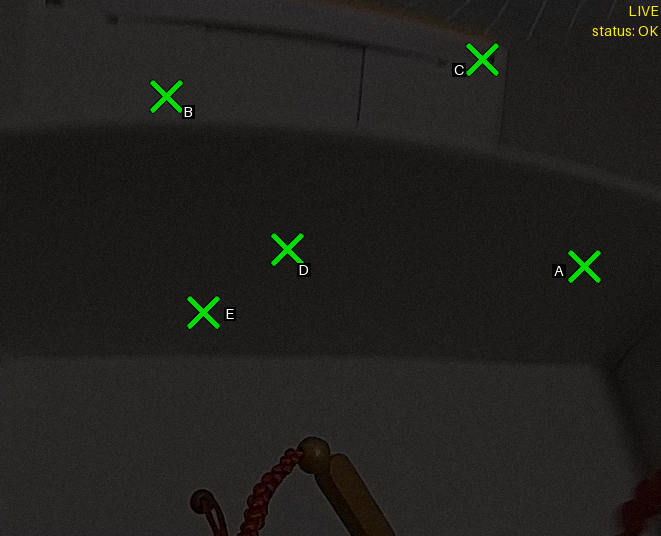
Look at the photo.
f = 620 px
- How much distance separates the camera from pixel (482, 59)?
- Around 45.0cm
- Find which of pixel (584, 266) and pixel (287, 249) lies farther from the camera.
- Pixel (584, 266)
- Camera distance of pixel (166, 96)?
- Around 38.3cm
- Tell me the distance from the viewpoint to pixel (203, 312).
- Around 24.0cm
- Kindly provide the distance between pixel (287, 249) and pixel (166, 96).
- Around 21.0cm
